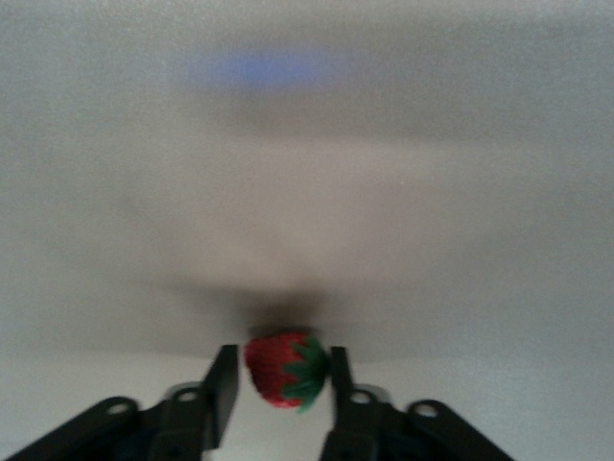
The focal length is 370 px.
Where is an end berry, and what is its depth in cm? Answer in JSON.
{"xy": [283, 370], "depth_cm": 14.0}
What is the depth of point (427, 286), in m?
0.150
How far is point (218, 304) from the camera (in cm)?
15.6
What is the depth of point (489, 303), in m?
0.153
